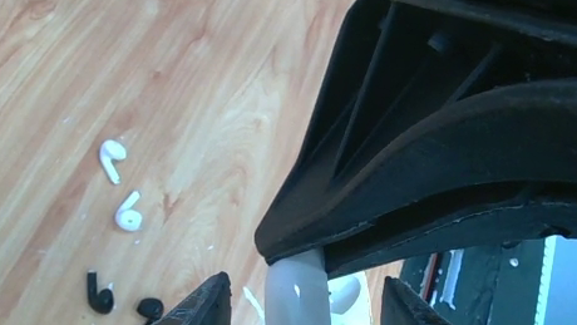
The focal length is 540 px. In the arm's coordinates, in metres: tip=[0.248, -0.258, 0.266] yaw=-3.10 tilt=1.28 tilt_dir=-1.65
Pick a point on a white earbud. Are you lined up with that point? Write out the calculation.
White earbud: at (113, 151)
Going straight down, the gripper lands at: (304, 285)
Offset right in the picture ≈ -0.053 m
Offset up in the picture ≈ 0.152 m
Picture right, in the arm's axes = (cos(yaw), sin(yaw)) = (cos(-3.10), sin(-3.10)) = (-0.999, -0.042)
Picture up, in the arm's axes = (-sin(yaw), cos(yaw)) = (0.042, -0.999)
Move = offset right * picture right + offset up * picture up = -0.053 * (-0.999, -0.042) + 0.152 * (0.042, -0.999) = (0.059, -0.150) m
Goal = tip + move = (0.248, -0.258) + (0.059, -0.150) = (0.307, -0.408) m
Distance to move = sqrt(0.059^2 + (-0.150)^2) = 0.161 m
Lined up (within 0.02 m)? 0.161 >= 0.02, so no
